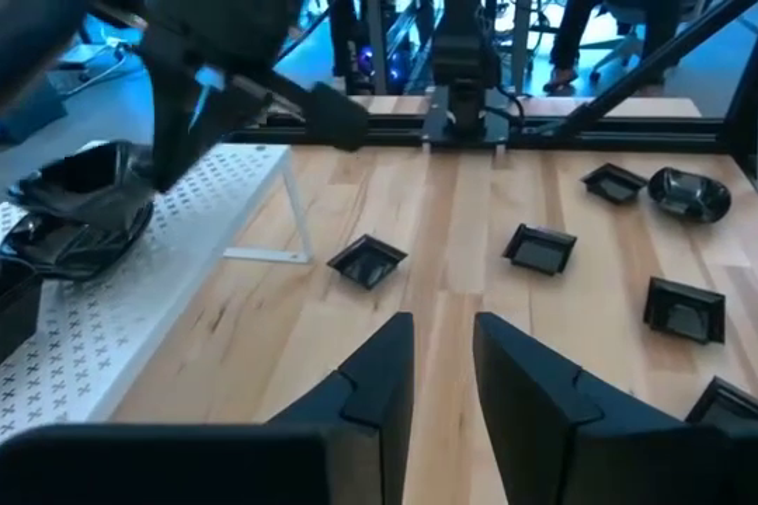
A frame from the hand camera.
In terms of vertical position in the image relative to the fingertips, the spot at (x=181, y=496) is further down.
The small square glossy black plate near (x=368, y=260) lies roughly 38cm from the fingertips.
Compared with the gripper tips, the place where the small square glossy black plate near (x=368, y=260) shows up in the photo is higher.
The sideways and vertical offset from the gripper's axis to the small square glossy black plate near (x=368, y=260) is 5cm to the left and 11cm down.
